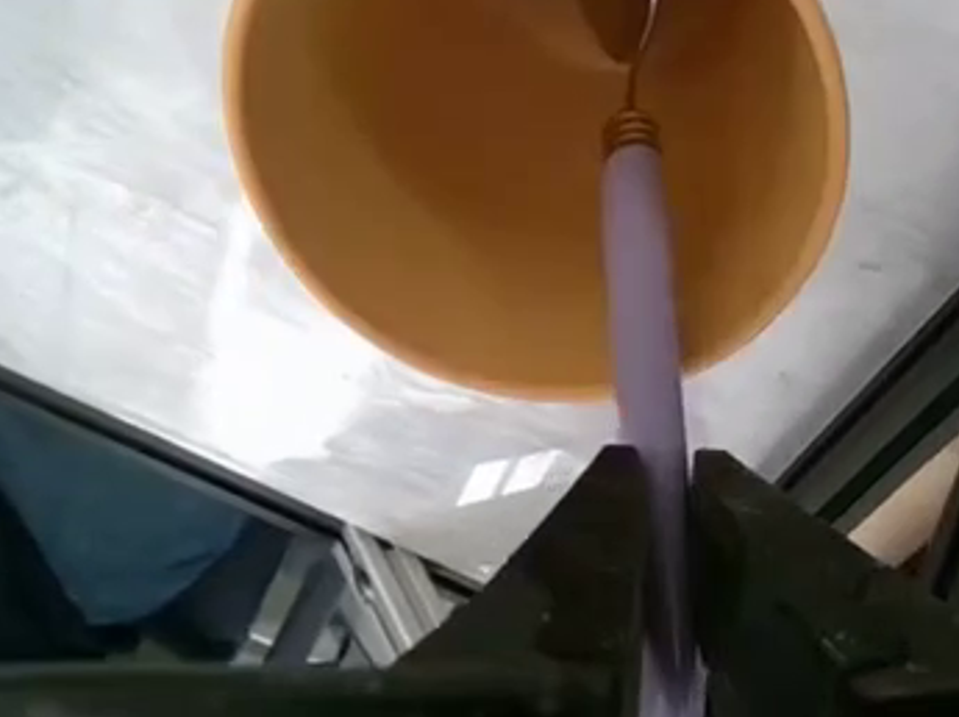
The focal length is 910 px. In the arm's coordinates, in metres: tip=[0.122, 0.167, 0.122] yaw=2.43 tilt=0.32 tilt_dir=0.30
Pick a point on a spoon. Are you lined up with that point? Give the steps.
Spoon: pixel (637, 357)
Spot straight below the gripper: (673, 489)
Error right in the picture ~ -0.006 m
Error up in the picture ~ 0.016 m
Picture right, in the arm's axes = (cos(yaw), sin(yaw)) = (cos(2.43), sin(2.43)) = (-0.757, 0.653)
Picture up, in the arm's axes = (-sin(yaw), cos(yaw)) = (-0.653, -0.757)
Move = error right * picture right + error up * picture up = -0.006 * (-0.757, 0.653) + 0.016 * (-0.653, -0.757) = (-0.006, -0.016) m
New position = tip + move = (0.122, 0.167) + (-0.006, -0.016) = (0.116, 0.151) m
Length of the move = sqrt((-0.006)**2 + (-0.016)**2) = 0.017 m
Lined up (within 0.02 m)? 0.017 < 0.02, so yes
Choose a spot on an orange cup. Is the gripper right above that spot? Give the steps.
Orange cup: pixel (393, 134)
Spot straight below the gripper: (673, 489)
Error right in the picture ~ -0.052 m
Error up in the picture ~ 0.019 m
Picture right, in the arm's axes = (cos(yaw), sin(yaw)) = (cos(2.43), sin(2.43)) = (-0.757, 0.653)
Picture up, in the arm's axes = (-sin(yaw), cos(yaw)) = (-0.653, -0.757)
Move = error right * picture right + error up * picture up = -0.052 * (-0.757, 0.653) + 0.019 * (-0.653, -0.757) = (0.027, -0.048) m
New position = tip + move = (0.122, 0.167) + (0.027, -0.048) = (0.149, 0.119) m
Length of the move = sqrt(0.027**2 + (-0.048)**2) = 0.055 m
Lined up (within 0.02 m)? 0.055 >= 0.02, so no
